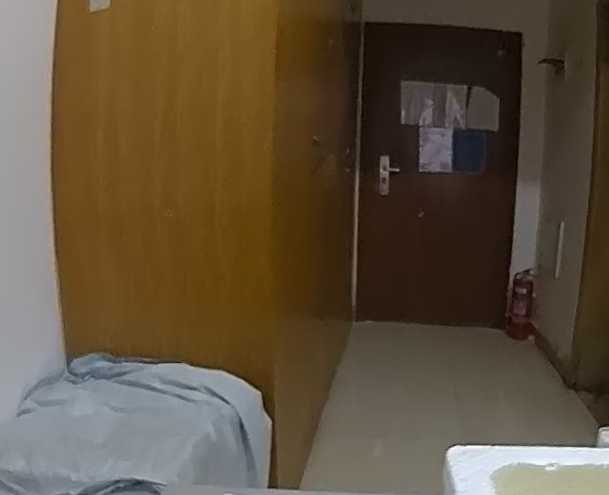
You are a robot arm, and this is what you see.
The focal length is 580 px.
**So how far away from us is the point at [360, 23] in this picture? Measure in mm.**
3647 mm, roughly.

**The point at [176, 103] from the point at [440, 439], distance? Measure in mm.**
Just about 1623 mm.

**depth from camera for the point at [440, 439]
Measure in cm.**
It's about 217.2 cm away.

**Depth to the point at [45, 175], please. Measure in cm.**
I'd estimate 139.4 cm.

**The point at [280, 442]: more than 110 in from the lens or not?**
no

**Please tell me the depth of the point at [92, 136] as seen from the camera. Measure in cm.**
The depth is 139.4 cm.

